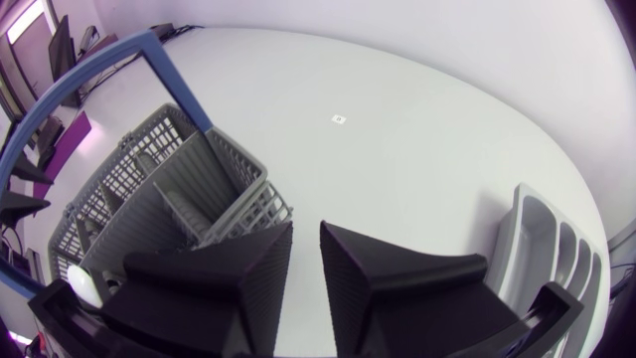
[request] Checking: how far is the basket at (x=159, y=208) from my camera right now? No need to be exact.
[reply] 6in
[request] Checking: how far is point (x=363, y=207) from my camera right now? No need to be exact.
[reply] 10in
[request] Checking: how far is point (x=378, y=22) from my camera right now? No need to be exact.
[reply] 16in
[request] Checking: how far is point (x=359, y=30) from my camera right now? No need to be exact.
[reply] 18in
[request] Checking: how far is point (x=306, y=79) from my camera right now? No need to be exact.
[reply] 15in
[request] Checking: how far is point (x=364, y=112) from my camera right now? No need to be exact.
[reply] 13in
